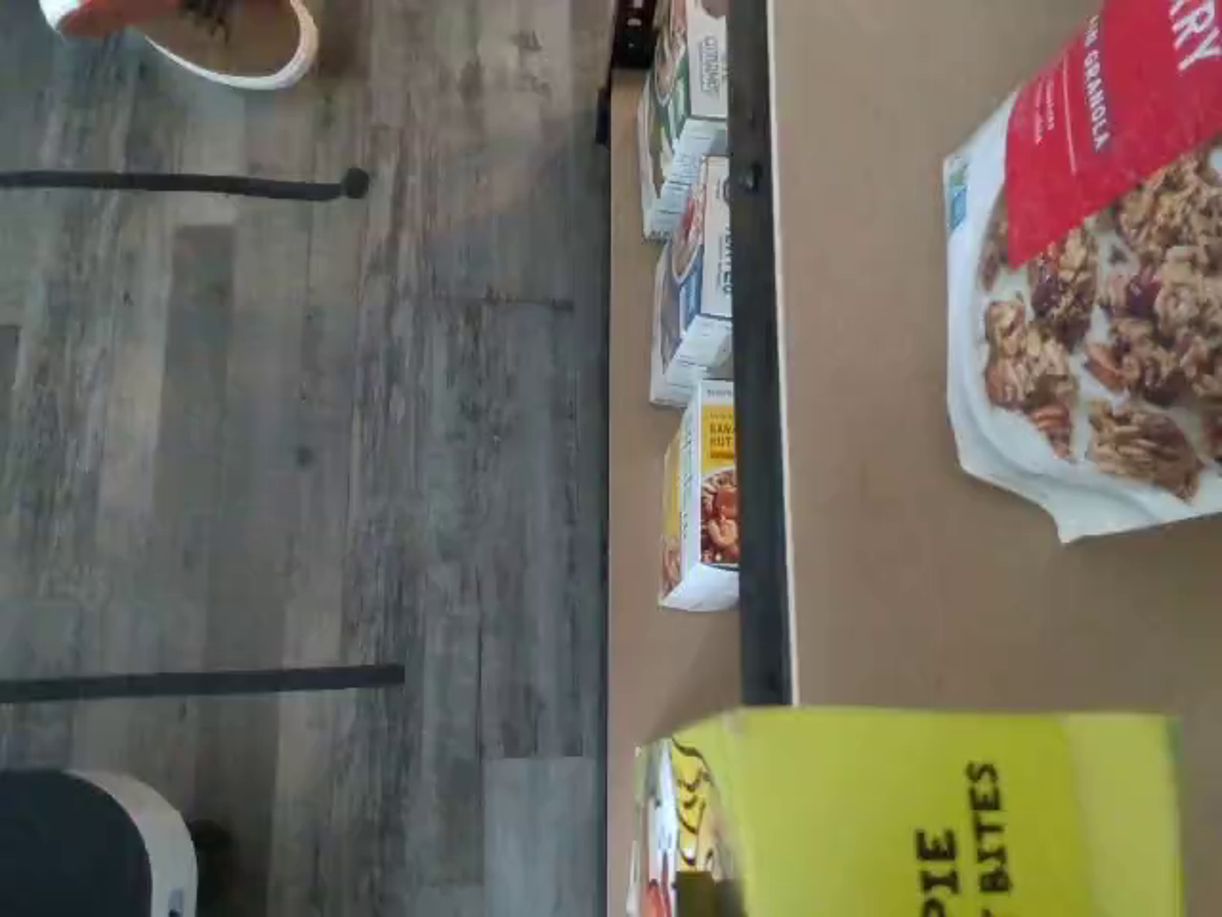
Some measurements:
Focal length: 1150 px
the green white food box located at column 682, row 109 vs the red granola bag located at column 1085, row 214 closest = red granola bag
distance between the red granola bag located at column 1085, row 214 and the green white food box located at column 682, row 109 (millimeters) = 647
